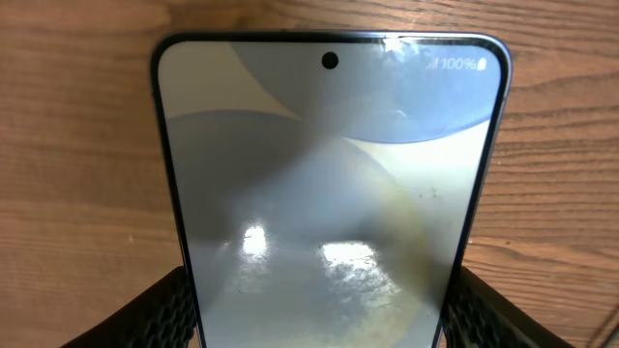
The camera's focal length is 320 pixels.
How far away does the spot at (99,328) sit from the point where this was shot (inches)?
2.4 inches

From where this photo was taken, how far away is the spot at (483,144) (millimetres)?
70 millimetres

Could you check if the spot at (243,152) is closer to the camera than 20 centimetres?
yes

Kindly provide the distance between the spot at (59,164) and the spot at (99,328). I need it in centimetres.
18.5 centimetres

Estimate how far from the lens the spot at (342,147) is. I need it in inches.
2.8 inches

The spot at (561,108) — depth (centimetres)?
18.3 centimetres

